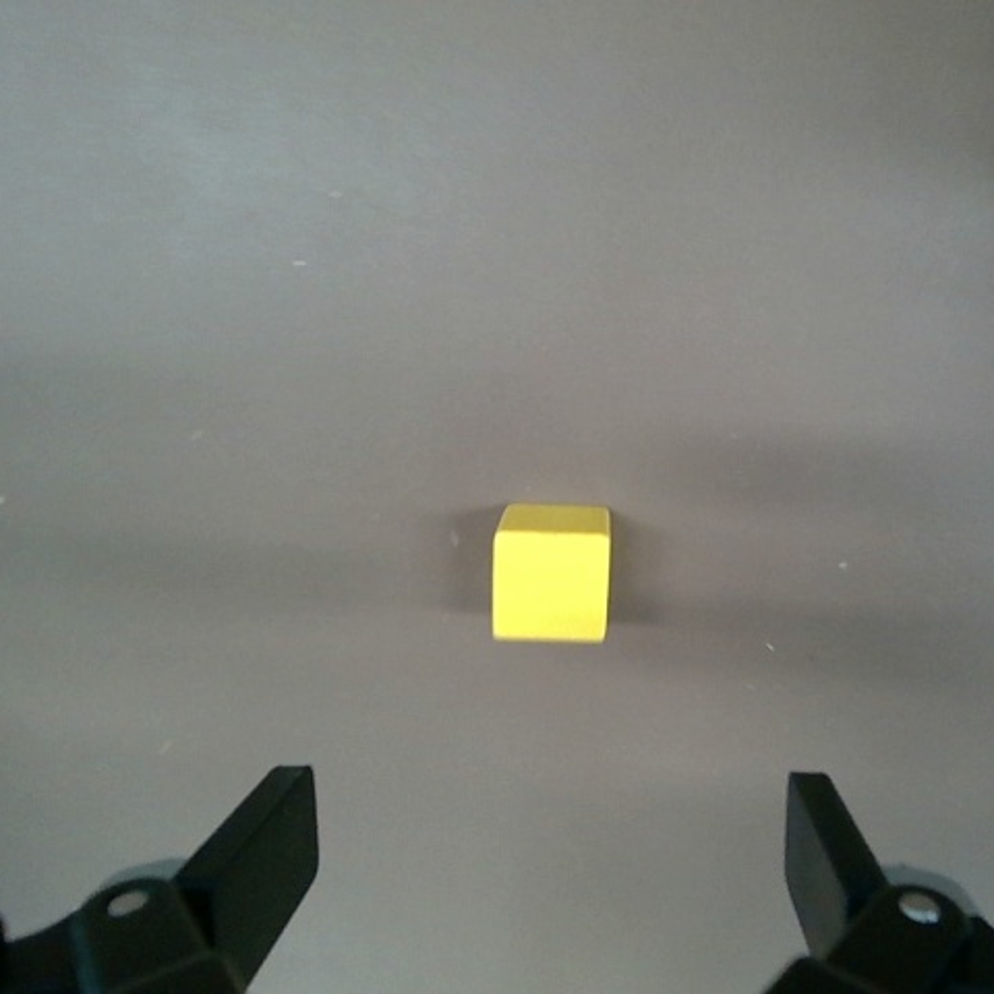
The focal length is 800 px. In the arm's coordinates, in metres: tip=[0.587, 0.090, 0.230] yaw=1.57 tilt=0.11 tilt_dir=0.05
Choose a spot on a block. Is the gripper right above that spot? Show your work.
Block: pixel (549, 547)
Where the gripper would land: (579, 545)
Gap right in the picture ≈ -0.012 m
Gap up in the picture ≈ -0.001 m
Picture right, in the arm's axes = (cos(yaw), sin(yaw)) = (cos(1.57), sin(1.57)) = (0.001, 1.000)
Picture up, in the arm's axes = (-sin(yaw), cos(yaw)) = (-1.000, 0.001)
Move = gap right × picture right + gap up × picture up = -0.012 × (0.001, 1.000) + (-0.001) × (-1.000, 0.001) = (0.001, -0.012) m
Goal = tip + move = (0.587, 0.090) + (0.001, -0.012) = (0.588, 0.078) m
Distance to move = √(0.001² + (-0.012)²) = 0.012 m
Lined up (within 0.02 m)? 0.012 < 0.02, so yes
